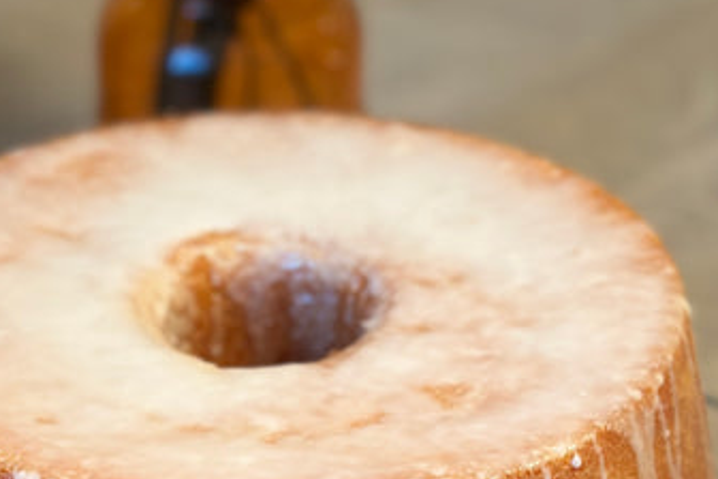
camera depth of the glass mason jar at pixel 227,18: 104.2 cm.
